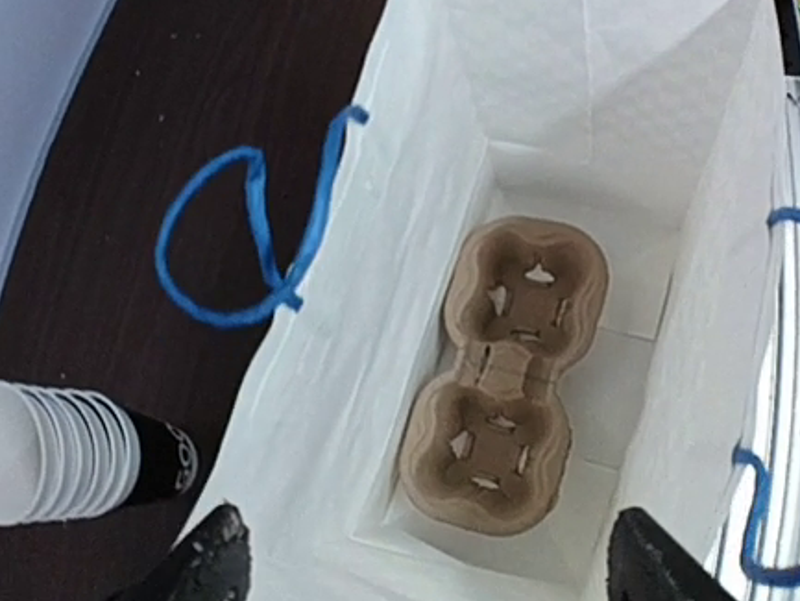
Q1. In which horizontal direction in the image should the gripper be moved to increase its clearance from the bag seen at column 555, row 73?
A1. left

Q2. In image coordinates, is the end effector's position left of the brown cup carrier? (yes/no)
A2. Yes

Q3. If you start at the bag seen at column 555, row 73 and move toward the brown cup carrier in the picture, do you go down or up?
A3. down

